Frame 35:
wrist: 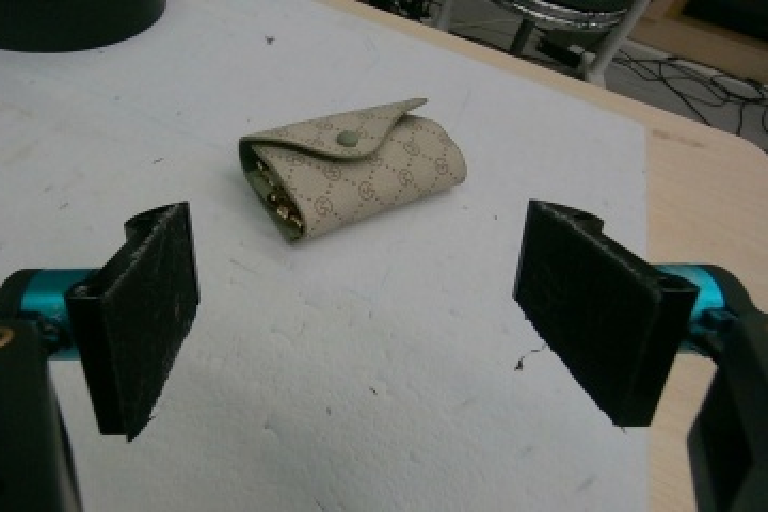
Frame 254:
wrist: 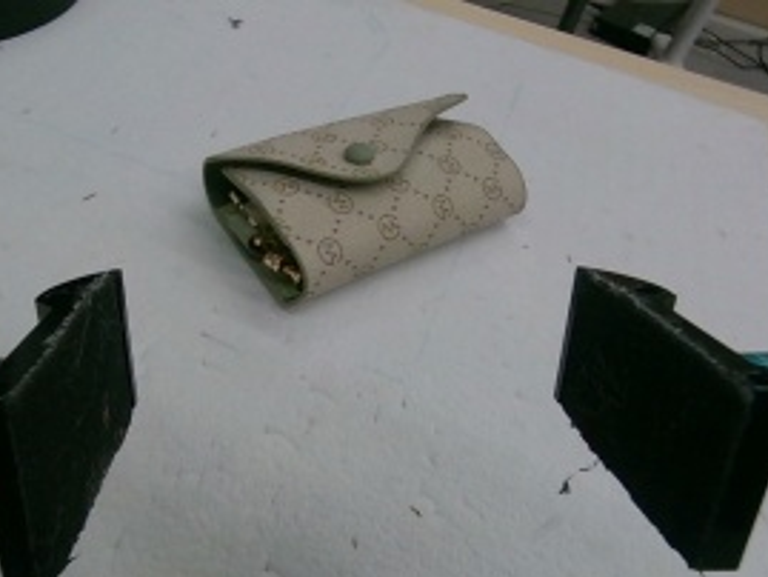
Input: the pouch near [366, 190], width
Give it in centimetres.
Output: approximately 5.6 cm
